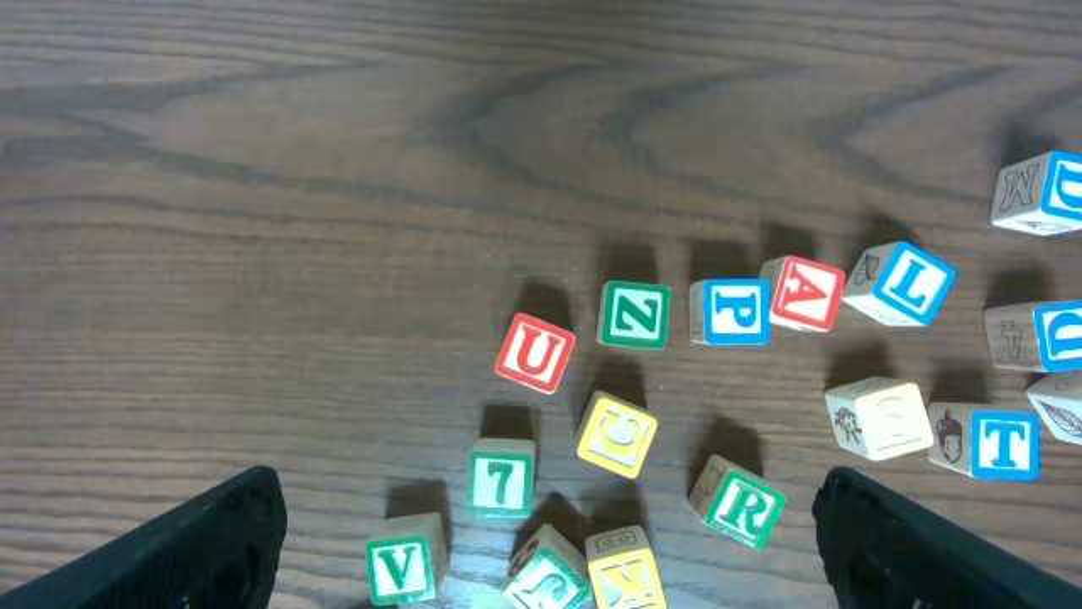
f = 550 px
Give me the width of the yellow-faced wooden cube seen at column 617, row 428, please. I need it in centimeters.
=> 3.3 cm.
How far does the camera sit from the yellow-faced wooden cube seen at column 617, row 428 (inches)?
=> 10.0 in.
